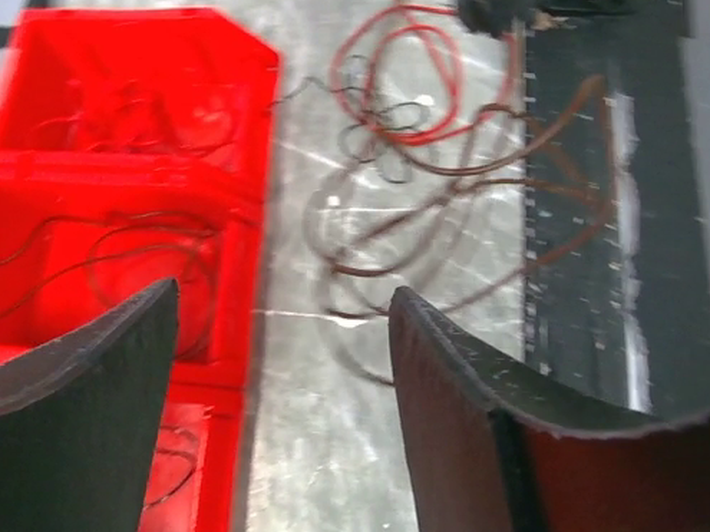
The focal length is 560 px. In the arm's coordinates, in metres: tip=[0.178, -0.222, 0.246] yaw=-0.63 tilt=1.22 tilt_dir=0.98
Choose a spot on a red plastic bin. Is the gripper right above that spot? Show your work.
Red plastic bin: pixel (134, 70)
Spot straight below the gripper: (335, 378)
Gap right in the picture ≈ -0.151 m
Gap up in the picture ≈ 0.225 m
Picture right, in the arm's axes = (cos(yaw), sin(yaw)) = (cos(-0.63), sin(-0.63)) = (0.808, -0.589)
Picture up, in the arm's axes = (-sin(yaw), cos(yaw)) = (0.589, 0.808)
Move = gap right × picture right + gap up × picture up = -0.151 × (0.808, -0.589) + 0.225 × (0.589, 0.808) = (0.011, 0.271) m
Target = tip + move = (0.178, -0.222) + (0.011, 0.271) = (0.189, 0.049) m
Distance to move = √(0.011² + 0.271²) = 0.271 m
Lined up (within 0.02 m)? 0.271 ≥ 0.02, so no
